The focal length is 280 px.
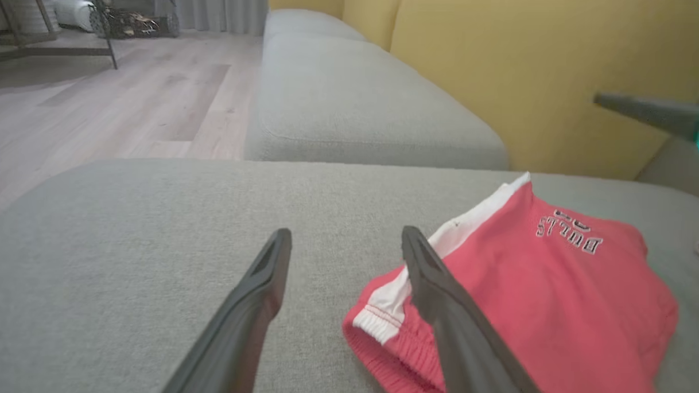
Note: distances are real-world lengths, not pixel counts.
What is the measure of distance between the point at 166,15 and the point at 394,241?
3.297 meters

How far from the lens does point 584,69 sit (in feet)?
1.706

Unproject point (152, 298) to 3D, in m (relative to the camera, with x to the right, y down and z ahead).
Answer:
(-0.131, 0.068, 0.178)

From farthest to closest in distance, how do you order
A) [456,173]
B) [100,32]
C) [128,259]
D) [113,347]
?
[100,32] → [456,173] → [128,259] → [113,347]

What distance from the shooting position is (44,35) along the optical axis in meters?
2.010

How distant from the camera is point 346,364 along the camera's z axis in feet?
0.523

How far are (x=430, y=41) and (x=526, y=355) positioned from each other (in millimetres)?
1130

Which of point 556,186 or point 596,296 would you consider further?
point 556,186

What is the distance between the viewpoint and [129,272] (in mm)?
192

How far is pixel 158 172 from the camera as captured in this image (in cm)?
30.9

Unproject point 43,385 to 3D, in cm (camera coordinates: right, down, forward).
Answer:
(-16.4, 10.1, 13.0)

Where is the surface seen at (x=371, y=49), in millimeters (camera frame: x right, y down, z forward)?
(89, -596, 1167)

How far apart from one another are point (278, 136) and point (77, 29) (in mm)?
3282

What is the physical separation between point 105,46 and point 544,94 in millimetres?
2841

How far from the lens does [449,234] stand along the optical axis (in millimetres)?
230

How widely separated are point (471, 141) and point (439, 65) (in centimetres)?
52.2

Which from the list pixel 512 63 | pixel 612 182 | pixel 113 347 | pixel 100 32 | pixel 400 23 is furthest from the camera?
pixel 100 32

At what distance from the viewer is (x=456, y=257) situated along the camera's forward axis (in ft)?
0.694

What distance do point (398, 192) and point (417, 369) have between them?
0.208 metres

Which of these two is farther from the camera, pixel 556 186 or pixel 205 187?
pixel 556 186

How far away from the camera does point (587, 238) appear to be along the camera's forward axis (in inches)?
9.76

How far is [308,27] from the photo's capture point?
149.4 cm
